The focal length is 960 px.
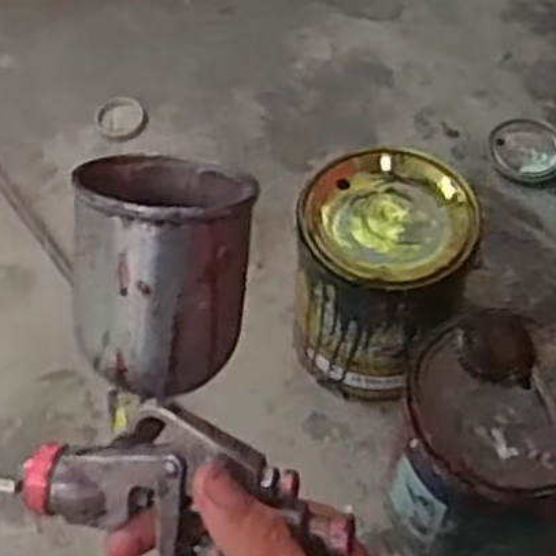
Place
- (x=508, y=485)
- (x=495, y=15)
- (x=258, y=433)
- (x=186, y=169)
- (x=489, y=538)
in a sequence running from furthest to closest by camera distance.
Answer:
1. (x=495, y=15)
2. (x=258, y=433)
3. (x=489, y=538)
4. (x=508, y=485)
5. (x=186, y=169)

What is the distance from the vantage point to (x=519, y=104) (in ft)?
3.940

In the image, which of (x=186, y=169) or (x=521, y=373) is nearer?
(x=186, y=169)

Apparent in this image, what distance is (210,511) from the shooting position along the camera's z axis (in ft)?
1.159

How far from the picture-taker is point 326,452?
0.965 m

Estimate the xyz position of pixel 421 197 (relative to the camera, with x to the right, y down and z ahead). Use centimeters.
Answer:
(13.1, -7.4, 87.6)

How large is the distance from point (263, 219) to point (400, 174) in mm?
262

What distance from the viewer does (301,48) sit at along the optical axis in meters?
1.285

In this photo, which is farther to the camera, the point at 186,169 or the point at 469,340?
the point at 469,340

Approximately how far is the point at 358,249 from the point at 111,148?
438 mm

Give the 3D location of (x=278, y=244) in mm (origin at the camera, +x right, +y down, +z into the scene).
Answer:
(1, -39, 1101)

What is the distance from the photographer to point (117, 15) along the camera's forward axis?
1.305 metres

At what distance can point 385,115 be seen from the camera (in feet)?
3.973

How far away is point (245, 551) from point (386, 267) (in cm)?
49.9

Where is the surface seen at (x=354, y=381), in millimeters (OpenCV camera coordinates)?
(75, 101, 948)

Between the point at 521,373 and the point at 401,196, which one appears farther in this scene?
the point at 401,196

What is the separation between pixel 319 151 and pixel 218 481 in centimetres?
82.5

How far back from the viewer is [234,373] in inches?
39.20

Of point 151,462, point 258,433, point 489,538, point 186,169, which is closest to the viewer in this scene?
point 151,462

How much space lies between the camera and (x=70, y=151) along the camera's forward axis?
44.55 inches

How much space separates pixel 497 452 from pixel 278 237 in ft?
1.421

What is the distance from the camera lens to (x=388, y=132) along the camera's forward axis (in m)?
1.198

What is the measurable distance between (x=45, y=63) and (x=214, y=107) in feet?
0.749
